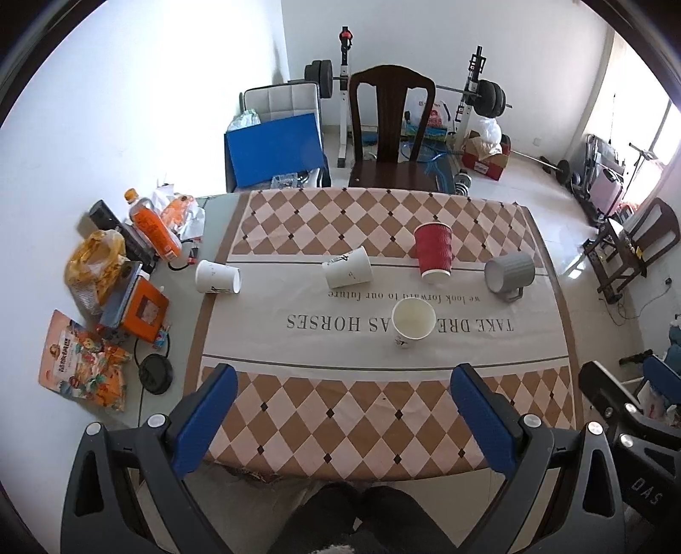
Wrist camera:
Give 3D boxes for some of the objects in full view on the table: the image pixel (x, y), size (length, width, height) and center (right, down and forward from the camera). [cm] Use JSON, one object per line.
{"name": "black round device", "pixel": [155, 372], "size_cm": [9.4, 8.3, 2.6], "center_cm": [-40.7, 20.9, 44.0]}
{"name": "white paper cup", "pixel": [413, 319], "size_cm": [7.4, 7.2, 8.9], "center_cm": [12.6, 9.2, 45.7]}
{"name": "gray mug", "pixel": [506, 276], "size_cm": [11.1, 7.4, 8.5], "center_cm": [38.6, -0.3, 50.9]}
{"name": "white paper cup", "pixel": [211, 277], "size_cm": [9.6, 5.6, 7.2], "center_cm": [-26.4, 0.7, 53.1]}
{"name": "white paper cup", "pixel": [354, 267], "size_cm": [9.0, 5.6, 7.0], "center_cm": [1.3, -0.7, 53.1]}
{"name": "red paper cup", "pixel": [433, 240], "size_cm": [11.2, 7.6, 8.6], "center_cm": [20.0, -4.7, 54.1]}

